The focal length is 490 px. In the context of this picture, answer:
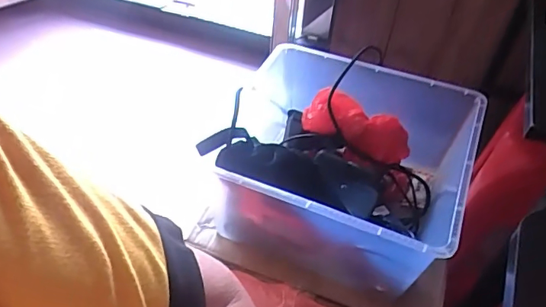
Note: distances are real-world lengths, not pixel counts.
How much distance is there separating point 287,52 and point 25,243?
2.065ft

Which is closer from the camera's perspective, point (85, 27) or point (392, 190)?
point (392, 190)

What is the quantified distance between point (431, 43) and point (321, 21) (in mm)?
520

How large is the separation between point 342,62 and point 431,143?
0.592 feet

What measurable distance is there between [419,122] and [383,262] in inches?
10.87

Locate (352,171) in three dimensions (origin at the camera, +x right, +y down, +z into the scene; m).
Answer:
(0.108, 0.025, 0.671)

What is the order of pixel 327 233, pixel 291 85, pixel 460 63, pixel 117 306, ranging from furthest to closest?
pixel 460 63 → pixel 291 85 → pixel 327 233 → pixel 117 306

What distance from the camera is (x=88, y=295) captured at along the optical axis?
192 mm

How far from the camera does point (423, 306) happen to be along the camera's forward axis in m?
0.579

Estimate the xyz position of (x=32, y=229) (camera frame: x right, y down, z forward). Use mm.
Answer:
(-89, 28, 174)

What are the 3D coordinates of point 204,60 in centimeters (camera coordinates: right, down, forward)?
(-28.0, -37.9, 200.4)

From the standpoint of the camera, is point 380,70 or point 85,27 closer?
point 380,70

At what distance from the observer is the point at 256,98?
71.9cm

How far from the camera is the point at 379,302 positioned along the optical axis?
1.944 feet

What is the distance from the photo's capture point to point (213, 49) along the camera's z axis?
1940 millimetres

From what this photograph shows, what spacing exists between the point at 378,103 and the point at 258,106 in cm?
17.8

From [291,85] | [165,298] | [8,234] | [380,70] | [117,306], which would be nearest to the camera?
[8,234]

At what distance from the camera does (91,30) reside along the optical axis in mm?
1919

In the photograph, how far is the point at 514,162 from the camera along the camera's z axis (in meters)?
0.798

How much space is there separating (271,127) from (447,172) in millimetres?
290

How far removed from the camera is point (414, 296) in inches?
23.11

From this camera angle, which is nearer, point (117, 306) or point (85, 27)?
point (117, 306)

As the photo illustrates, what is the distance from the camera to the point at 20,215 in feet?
0.565
